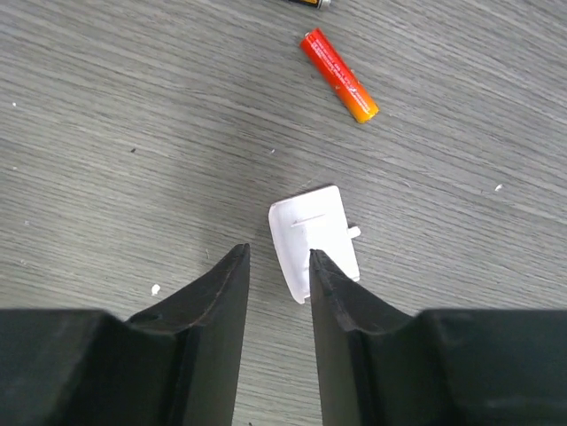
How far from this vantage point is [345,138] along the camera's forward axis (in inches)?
6.13

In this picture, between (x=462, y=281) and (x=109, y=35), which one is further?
(x=462, y=281)

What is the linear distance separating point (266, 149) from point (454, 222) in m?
0.10

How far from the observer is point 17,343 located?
0.106 ft

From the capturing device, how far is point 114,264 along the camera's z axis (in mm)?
156

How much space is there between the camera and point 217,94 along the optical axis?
0.479 feet

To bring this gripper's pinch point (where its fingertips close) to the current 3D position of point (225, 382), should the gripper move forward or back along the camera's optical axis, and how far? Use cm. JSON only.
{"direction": "back", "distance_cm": 6.7}

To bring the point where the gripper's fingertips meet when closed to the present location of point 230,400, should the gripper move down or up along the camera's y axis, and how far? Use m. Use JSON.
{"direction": "down", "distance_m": 0.032}

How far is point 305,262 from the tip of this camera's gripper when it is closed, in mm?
21

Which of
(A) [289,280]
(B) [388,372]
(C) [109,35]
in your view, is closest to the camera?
(B) [388,372]

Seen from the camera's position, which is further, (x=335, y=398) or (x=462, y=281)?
(x=462, y=281)

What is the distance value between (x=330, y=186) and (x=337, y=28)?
0.07 metres

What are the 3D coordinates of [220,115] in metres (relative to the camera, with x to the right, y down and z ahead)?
(-0.028, -0.041, 0.148)

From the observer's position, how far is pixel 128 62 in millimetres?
140

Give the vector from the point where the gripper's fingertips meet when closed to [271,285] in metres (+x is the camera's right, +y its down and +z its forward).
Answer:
(-0.004, 0.017, 0.017)

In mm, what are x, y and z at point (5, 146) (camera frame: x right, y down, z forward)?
(-115, -27, 141)

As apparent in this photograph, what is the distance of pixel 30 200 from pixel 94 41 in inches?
2.82

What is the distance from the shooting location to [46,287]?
15.5 cm

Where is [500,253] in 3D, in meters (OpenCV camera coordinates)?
(0.111, 0.021, 0.176)

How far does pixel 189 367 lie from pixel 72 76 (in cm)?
13.6

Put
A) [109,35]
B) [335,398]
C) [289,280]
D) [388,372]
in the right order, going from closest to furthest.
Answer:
[388,372]
[335,398]
[109,35]
[289,280]

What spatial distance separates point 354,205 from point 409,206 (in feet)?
0.09

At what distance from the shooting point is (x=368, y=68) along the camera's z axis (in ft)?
0.49

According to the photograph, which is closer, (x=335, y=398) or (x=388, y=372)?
(x=388, y=372)

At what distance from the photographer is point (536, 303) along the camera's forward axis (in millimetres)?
185

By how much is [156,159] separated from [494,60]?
157 mm

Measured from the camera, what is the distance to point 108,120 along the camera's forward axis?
0.471 feet
